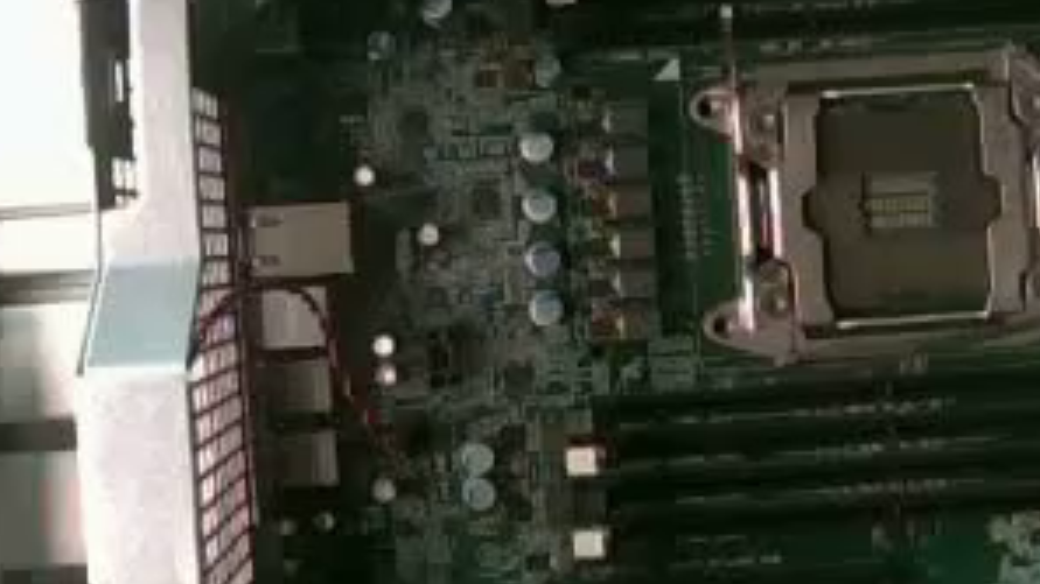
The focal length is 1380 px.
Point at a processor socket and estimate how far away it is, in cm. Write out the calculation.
Location: (898, 197)
Endpoints: (883, 59), (906, 352)
Size in pixels = sqrt((906 - 883)^2 + (352 - 59)^2) = 294 px
Actual size ≈ 7.5 cm
Distance = focal length * actual size / size in pixels = 1380 * 7.5 / 294 = 35.2 cm
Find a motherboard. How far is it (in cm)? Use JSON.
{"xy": [859, 295], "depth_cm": 35.2}
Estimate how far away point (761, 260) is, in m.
0.35
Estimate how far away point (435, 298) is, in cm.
35.3
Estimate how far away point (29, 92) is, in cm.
37.2
